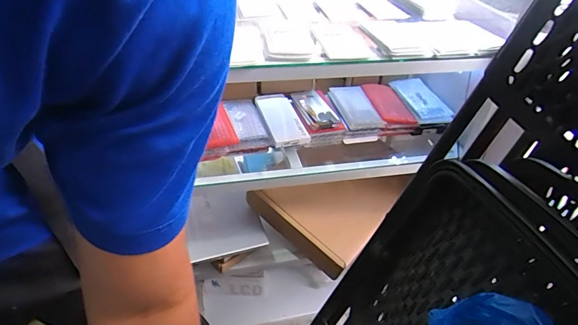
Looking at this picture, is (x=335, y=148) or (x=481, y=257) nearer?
(x=481, y=257)

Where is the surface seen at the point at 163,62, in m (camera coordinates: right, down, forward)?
(-0.058, -0.046, 0.179)

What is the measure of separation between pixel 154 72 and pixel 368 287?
63.1 cm

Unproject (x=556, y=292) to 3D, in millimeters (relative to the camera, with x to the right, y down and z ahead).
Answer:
(282, 137, 408)

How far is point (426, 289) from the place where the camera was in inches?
22.12

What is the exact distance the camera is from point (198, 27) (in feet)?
0.578

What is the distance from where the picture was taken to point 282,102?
937 millimetres

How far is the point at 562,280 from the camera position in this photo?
38.7 cm

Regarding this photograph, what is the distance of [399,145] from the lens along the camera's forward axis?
115.6 cm

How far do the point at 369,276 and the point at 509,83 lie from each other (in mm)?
403

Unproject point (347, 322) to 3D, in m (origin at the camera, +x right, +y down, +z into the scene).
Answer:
(0.117, 0.317, 0.764)

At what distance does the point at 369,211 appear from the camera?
0.991 meters

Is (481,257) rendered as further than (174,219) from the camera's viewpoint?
Yes

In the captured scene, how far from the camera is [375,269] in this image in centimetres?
68.8

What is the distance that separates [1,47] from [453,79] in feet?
2.969

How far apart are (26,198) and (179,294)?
0.187 metres

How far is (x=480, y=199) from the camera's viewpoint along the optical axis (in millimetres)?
470

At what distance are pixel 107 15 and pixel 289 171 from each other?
693 millimetres

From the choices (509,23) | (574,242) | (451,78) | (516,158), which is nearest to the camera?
(574,242)

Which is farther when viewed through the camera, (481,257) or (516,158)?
(516,158)

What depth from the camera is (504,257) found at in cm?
46.2

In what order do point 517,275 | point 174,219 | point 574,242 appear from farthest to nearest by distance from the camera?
point 517,275, point 574,242, point 174,219

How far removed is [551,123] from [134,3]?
0.506 m
